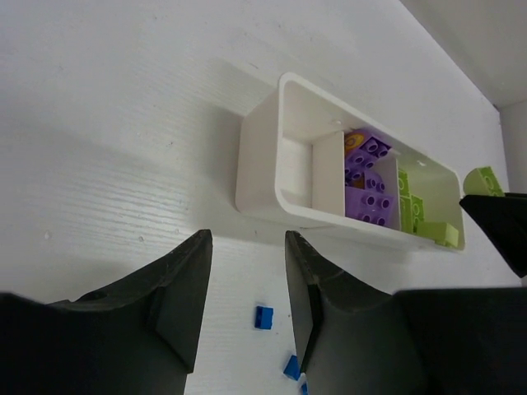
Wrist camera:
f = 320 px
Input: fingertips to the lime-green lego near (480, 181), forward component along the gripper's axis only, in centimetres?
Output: 11.4 centimetres
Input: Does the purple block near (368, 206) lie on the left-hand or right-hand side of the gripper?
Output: right
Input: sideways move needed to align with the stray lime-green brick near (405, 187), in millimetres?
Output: 167 millimetres to the right
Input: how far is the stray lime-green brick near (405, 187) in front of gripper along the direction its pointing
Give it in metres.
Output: 0.162 metres
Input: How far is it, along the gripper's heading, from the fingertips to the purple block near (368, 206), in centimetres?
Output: 8.4 centimetres
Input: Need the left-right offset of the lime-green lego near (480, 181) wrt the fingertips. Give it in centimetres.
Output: 20.1 centimetres to the right
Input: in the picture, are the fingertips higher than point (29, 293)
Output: yes
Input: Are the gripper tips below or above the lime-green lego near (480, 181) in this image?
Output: below
